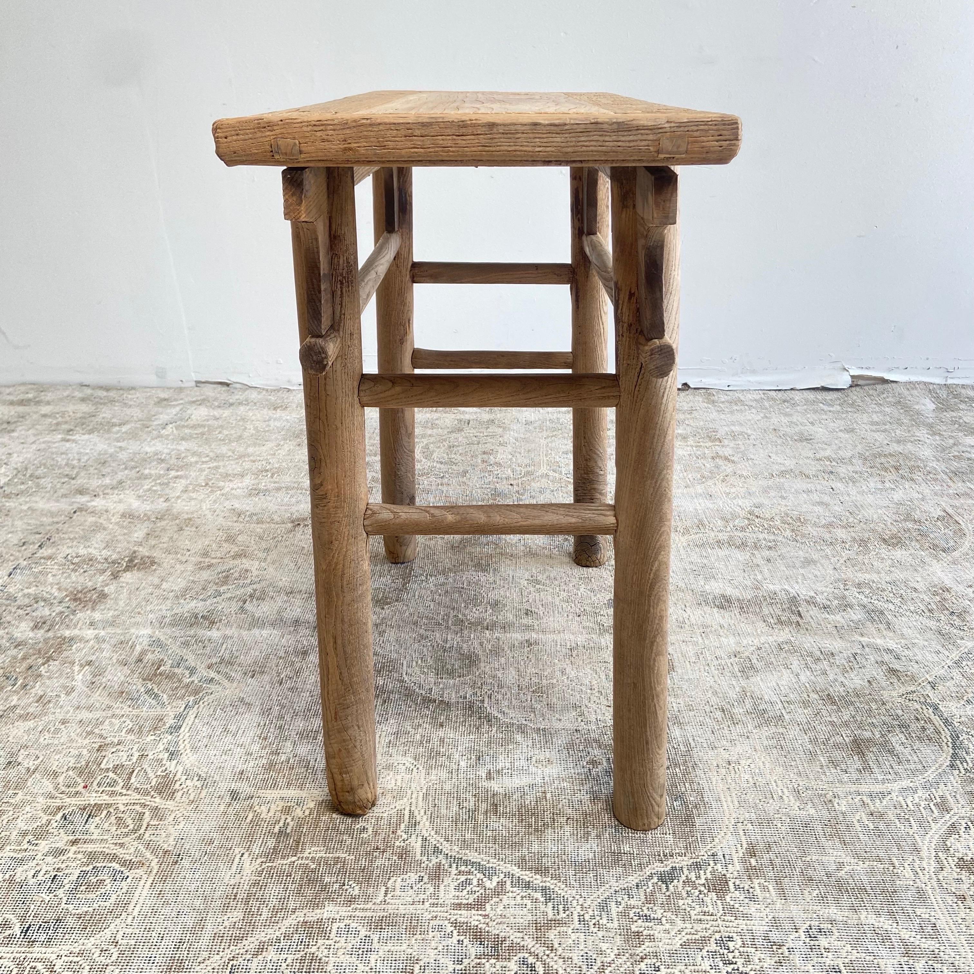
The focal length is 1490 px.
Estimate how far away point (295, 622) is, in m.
2.15
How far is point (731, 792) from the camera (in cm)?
175.6
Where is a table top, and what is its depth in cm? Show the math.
Position in the image: (482, 130)
Edges: (213, 130), (739, 130)
Size in pixels = 739 - 213 = 526 px
Real size ≈ 50.7 cm
Distance = focal length · real size / size in pixels = 1490 · 50.7 / 526 = 143.6 cm
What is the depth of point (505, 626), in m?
2.13
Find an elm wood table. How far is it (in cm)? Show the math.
Position in the image: (634, 390)
Edges: (464, 91), (622, 822)
Size in pixels = √((622 - 464)² + (822 - 91)²) = 748 px
Real size ≈ 83.2 cm
Distance = focal length · real size / size in pixels = 1490 · 83.2 / 748 = 165.7 cm
